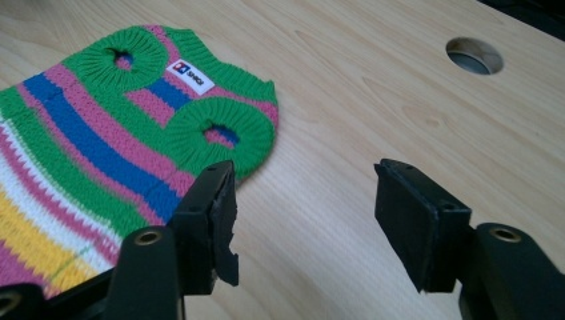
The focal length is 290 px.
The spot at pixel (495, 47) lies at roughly 26.3 centimeters from the camera.
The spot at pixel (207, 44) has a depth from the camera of 24.3 centimeters.
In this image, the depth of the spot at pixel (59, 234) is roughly 15.0 centimeters.
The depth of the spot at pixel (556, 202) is 18.4 centimeters.
